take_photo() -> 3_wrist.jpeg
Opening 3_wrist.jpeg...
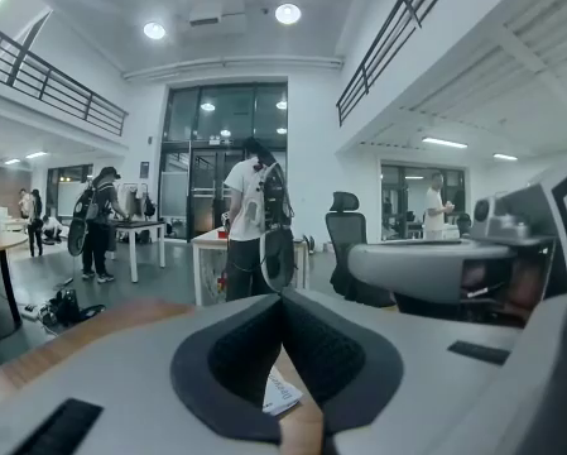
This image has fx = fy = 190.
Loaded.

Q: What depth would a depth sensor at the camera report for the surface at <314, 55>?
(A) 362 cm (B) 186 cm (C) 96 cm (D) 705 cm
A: A
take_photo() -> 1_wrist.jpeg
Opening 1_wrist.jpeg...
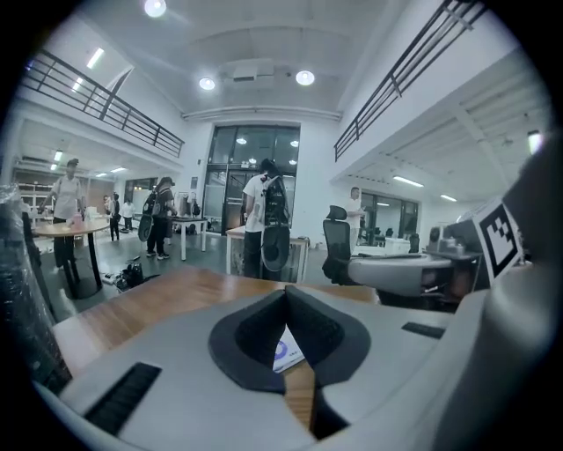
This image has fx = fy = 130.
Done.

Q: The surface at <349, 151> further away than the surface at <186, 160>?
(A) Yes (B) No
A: B
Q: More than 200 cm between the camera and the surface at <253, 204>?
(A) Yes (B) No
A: B
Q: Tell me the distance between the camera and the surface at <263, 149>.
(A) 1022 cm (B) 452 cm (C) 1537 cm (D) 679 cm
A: B
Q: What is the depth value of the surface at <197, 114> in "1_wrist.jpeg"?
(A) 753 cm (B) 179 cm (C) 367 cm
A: C
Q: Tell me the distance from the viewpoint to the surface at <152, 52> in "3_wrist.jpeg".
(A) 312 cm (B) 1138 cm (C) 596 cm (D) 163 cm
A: A
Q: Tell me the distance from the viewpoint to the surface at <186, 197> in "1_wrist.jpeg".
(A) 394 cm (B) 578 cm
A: A
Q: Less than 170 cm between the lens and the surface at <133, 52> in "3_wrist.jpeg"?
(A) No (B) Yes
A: A
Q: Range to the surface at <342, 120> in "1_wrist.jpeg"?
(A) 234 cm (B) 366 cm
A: B
